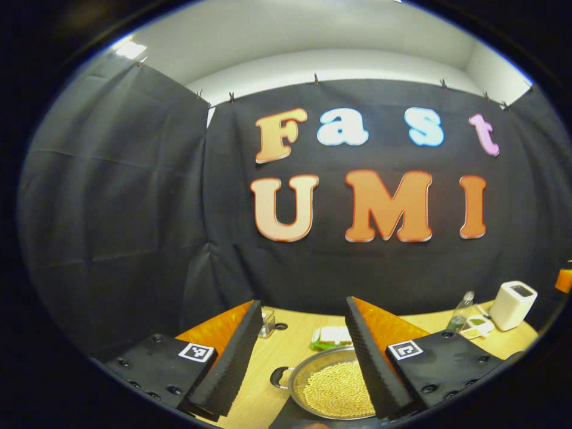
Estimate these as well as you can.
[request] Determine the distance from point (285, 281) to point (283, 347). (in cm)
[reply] Approx. 35.5 centimeters
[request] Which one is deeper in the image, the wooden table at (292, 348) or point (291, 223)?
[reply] Point (291, 223)
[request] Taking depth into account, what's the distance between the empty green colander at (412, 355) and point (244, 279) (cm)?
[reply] No empty green colander visible
